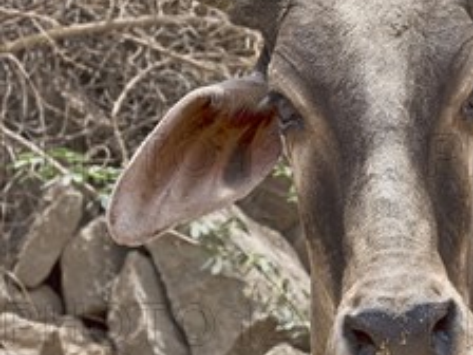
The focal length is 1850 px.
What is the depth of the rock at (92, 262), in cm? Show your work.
Edge pixels: (104, 216), (73, 316)
Real size ≈ 33.2 cm
Size in the image = √((104 − 73)² + (316 − 216)²) = 105 px
Depth = focal length × real size ÷ size in the image = 1850 × 33.2 ÷ 105 = 585.0 cm
